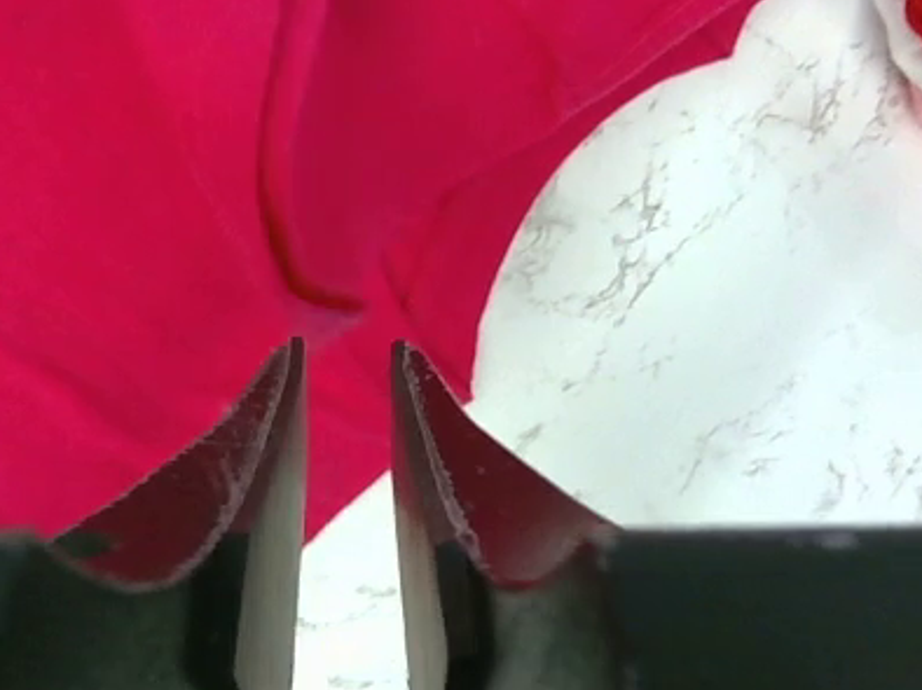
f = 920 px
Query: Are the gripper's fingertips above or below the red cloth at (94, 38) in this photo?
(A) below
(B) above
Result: A
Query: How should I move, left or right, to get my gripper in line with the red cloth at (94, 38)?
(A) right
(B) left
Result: B
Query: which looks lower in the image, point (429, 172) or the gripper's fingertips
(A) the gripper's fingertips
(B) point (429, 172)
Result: A
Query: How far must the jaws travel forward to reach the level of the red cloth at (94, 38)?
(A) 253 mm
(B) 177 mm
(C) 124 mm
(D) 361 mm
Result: C
